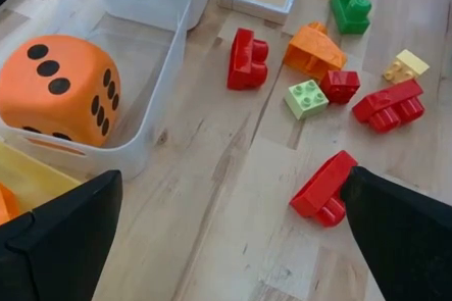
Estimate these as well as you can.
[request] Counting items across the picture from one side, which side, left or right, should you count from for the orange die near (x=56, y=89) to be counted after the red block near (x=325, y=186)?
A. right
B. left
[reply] A.
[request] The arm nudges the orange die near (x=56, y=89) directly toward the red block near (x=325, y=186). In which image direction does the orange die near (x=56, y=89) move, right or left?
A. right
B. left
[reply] A.
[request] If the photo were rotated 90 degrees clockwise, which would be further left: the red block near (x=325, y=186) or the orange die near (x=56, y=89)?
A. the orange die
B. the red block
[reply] B.
